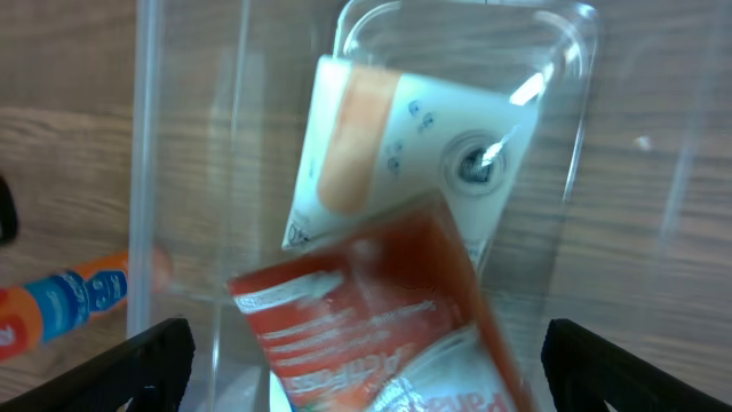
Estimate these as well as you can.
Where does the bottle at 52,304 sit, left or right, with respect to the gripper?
Going by the photo, left.
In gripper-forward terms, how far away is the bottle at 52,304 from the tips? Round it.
Something like 2 in.
